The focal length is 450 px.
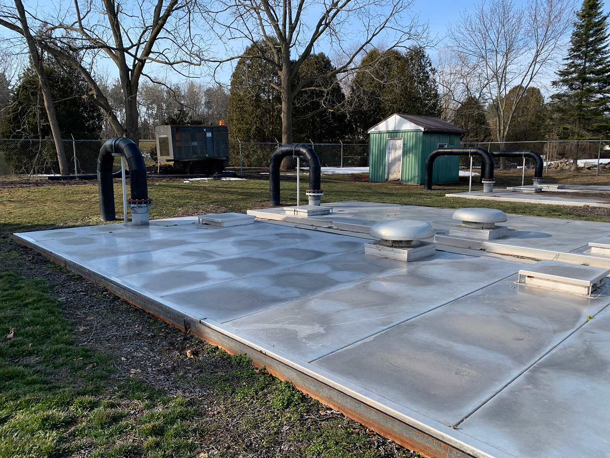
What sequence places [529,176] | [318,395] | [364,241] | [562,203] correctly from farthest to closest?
[529,176]
[562,203]
[364,241]
[318,395]

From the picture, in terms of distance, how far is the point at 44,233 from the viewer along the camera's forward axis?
8570 millimetres

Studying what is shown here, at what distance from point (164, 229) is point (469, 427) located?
7.68 m

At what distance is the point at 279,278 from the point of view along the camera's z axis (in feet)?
18.2

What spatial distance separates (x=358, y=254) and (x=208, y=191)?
35.5ft

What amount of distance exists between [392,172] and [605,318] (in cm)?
1849

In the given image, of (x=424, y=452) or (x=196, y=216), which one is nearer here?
(x=424, y=452)

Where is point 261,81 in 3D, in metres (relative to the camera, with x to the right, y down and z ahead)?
(-3.09, -10.52, 32.28)

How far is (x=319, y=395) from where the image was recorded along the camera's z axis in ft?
9.98

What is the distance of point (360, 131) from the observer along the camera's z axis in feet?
128

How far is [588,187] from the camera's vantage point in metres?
18.1

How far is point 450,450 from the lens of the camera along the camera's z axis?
93.8 inches

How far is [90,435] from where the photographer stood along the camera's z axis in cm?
266

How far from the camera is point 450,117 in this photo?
43.7 metres

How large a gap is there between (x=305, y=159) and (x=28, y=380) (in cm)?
884

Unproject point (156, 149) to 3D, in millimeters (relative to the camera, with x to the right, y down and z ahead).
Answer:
(-7885, -4252, 24062)

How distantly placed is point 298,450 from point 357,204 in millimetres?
10581

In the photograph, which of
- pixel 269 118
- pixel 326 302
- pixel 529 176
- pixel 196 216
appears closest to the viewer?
pixel 326 302

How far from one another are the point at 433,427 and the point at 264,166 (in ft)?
103

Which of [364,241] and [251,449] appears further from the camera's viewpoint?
[364,241]

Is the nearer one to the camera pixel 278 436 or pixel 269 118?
pixel 278 436

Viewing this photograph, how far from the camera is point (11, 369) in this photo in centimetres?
340

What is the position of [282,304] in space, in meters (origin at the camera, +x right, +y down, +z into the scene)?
(-0.23, 0.77, 4.59)
